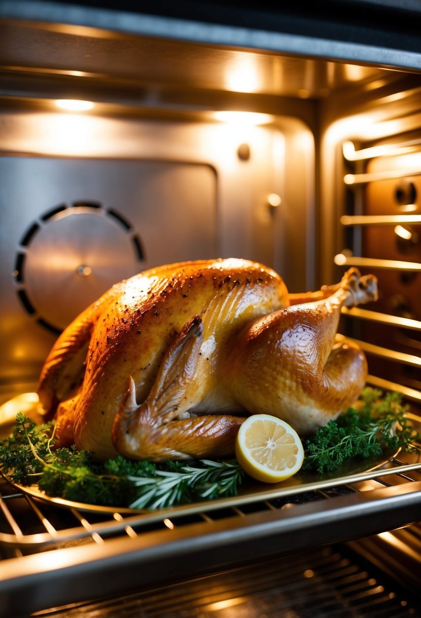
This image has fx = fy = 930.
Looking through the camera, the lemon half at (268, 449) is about 891 mm away.
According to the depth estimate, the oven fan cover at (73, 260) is 1127 mm from the camera.
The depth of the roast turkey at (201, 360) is 944 mm.
